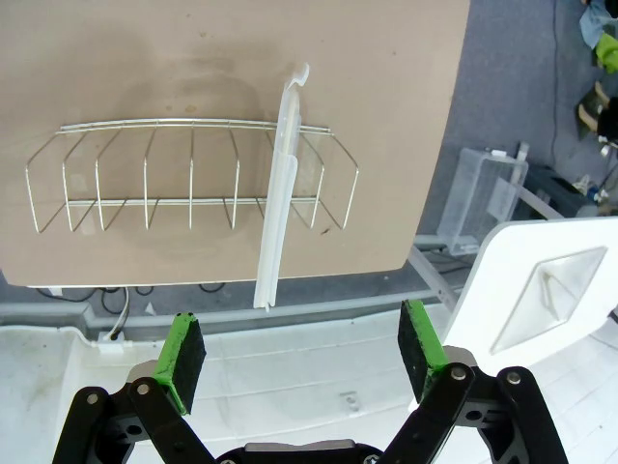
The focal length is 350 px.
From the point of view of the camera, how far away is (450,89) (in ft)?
1.292

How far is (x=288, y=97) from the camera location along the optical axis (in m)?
0.229

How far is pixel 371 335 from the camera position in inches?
68.85

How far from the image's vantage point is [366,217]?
0.461 m

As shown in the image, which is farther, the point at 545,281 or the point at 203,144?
the point at 545,281

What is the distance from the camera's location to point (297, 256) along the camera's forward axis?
46.2cm

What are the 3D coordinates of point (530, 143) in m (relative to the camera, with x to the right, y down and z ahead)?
(1.206, -0.519, 1.602)

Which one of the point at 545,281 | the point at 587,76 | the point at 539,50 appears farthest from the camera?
the point at 587,76

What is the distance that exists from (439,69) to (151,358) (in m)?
1.555

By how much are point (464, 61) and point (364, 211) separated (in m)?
1.246

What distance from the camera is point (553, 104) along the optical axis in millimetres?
1503

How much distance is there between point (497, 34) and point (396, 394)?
66.48 inches

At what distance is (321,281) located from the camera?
1734 millimetres

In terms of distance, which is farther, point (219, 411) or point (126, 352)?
point (126, 352)

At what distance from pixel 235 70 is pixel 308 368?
1423mm

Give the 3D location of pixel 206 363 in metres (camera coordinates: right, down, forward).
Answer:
(-0.460, 0.559, 1.463)

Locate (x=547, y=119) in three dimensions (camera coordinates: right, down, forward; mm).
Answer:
(1319, -659, 1546)

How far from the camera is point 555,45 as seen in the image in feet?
4.294

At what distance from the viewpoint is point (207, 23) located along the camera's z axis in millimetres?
288

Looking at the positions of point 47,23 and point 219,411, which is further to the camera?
point 219,411

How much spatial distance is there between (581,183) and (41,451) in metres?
3.295

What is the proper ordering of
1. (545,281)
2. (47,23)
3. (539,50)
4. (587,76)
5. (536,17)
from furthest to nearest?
1. (587,76)
2. (539,50)
3. (536,17)
4. (545,281)
5. (47,23)

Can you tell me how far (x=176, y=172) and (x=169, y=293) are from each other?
1.305m
